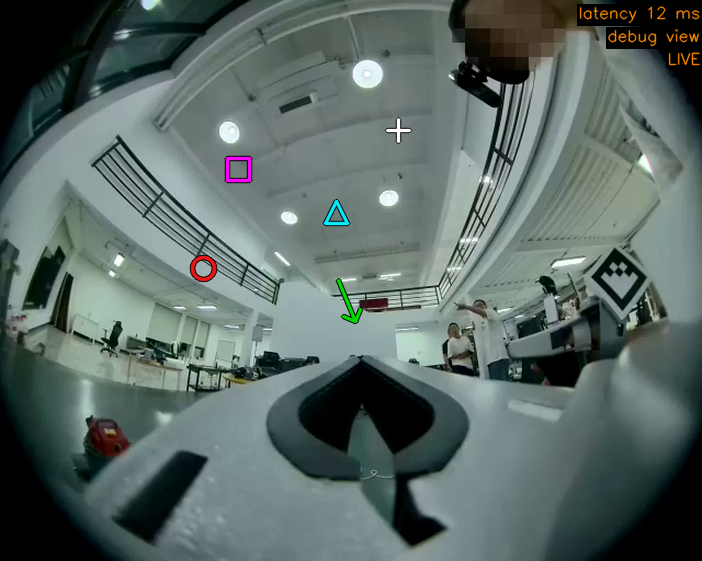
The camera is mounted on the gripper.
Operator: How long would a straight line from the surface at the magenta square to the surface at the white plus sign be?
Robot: 4.77 m.
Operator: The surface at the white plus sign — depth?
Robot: 3.40 m.
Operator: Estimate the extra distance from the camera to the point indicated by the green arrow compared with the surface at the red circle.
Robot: 1.57 m.
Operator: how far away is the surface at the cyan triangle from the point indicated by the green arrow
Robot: 3.89 m.
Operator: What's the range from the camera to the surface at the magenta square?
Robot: 3.92 m.
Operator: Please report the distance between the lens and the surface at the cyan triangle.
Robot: 5.75 m.
